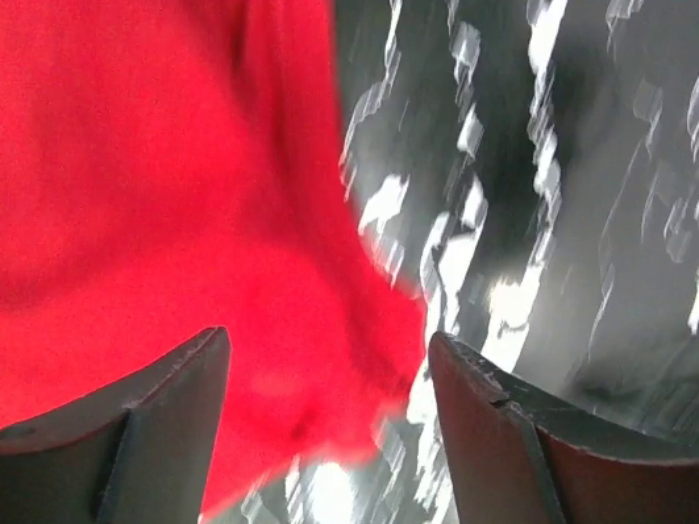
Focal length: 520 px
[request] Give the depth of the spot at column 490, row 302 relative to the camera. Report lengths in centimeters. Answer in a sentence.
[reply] The range from the camera to the spot at column 490, row 302 is 26.2 centimeters.
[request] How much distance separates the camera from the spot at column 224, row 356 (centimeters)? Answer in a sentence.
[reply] From where the picture was taken, the spot at column 224, row 356 is about 14.7 centimeters away.
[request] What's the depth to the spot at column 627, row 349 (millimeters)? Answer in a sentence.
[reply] The z-distance from the camera to the spot at column 627, row 349 is 287 millimeters.
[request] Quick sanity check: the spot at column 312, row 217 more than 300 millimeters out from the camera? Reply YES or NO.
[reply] NO
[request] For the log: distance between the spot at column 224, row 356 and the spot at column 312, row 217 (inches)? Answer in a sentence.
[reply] The estimated distance from the spot at column 312, row 217 to the spot at column 224, row 356 is 3.6 inches.
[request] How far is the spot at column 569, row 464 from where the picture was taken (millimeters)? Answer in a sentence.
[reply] Along the camera's viewing axis, the spot at column 569, row 464 is 64 millimeters out.
